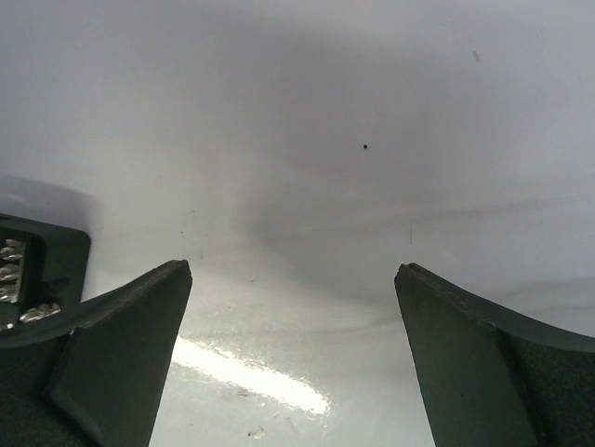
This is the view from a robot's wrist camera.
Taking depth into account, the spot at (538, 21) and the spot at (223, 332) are 22 centimeters apart.
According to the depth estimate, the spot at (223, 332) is 19 centimeters from the camera.
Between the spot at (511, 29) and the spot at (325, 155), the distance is 11 centimeters.
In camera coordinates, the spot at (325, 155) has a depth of 18 centimeters.
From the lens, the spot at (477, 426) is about 8 centimeters away.
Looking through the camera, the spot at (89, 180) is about 19 centimeters away.
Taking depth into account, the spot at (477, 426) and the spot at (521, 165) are 14 centimeters apart.
